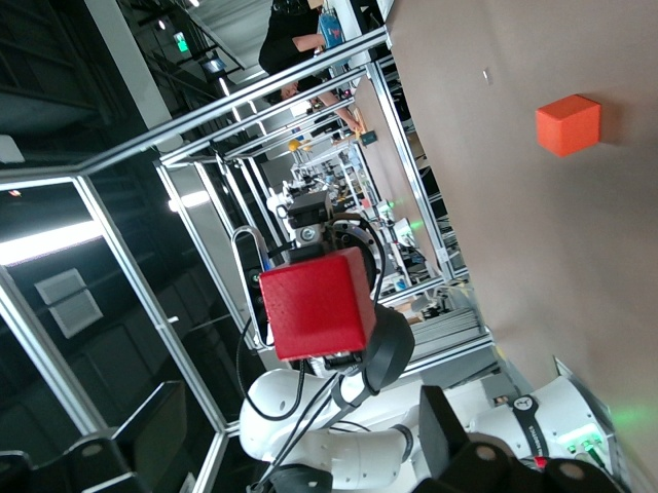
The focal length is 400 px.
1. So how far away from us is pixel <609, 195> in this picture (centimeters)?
49.4
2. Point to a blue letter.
not in this picture
